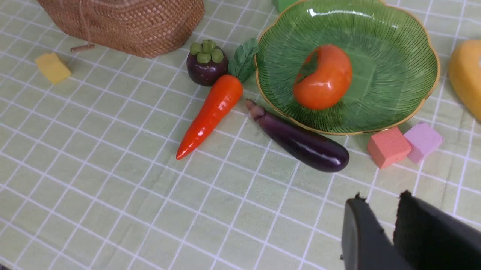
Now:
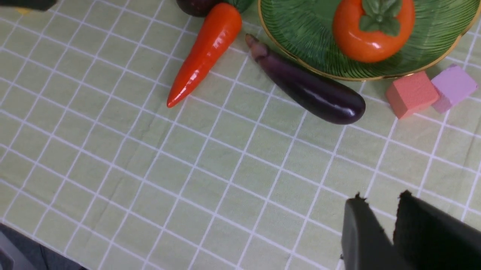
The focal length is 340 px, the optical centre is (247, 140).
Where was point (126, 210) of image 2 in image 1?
[133, 255]
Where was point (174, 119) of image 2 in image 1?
[181, 170]
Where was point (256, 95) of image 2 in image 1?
[255, 149]
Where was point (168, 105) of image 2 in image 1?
[177, 157]
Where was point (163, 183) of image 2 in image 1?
[169, 228]
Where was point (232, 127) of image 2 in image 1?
[233, 177]
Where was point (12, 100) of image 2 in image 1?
[36, 155]
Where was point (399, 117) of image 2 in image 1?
[380, 167]
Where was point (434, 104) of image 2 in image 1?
[409, 155]
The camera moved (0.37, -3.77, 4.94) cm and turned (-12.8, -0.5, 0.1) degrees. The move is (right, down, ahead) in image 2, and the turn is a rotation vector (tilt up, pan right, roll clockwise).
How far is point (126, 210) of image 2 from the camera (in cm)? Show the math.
In image 1: (133, 255)
Lens distortion: small
With the camera's turn undone = (133, 255) rotated by (12.8, 0.5, -0.1) degrees = (142, 175)
Parallax in y = 175 - 210 = -35 px
Pixels from centre = 175 - 140 = 35 px
Depth = (focal length * move down - pixels from centre * move ahead) / parallax = (340 * (-3.77) - 35 * 4.94) / (-35) = (-1281.8 - 172.9) / (-35) = -1454.7 / (-35) = 41.6 cm
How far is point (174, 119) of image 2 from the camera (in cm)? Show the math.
In image 1: (181, 170)
Lens distortion: small
With the camera's turn undone = (181, 170) rotated by (12.8, 0.5, -0.1) degrees = (184, 94)
Parallax in y = 94 - 119 = -25 px
Pixels from centre = 94 - 140 = -46 px
Depth = (focal length * move down - pixels from centre * move ahead) / parallax = (340 * (-3.77) - (-46) * 4.94) / (-25) = (-1281.8 - (-227.24)) / (-25) = -1054.56 / (-25) = 42.2 cm
